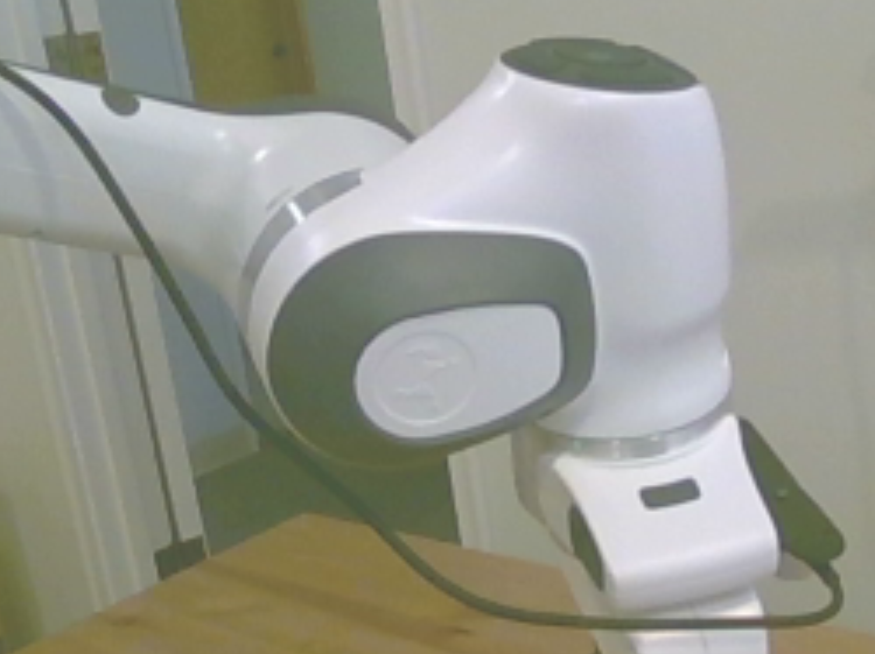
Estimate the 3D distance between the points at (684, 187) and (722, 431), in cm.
10.3
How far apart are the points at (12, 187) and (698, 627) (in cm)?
28.7
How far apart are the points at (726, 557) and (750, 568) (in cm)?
1.0
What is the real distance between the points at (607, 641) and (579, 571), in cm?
3.9
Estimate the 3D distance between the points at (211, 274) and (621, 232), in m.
0.17
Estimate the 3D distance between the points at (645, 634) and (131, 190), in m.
0.25
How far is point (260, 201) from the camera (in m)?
0.49
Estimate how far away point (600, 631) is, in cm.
56.8
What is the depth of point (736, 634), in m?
0.48
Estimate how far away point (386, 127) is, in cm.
54.6
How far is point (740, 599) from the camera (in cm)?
48.9
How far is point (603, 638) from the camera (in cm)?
56.4
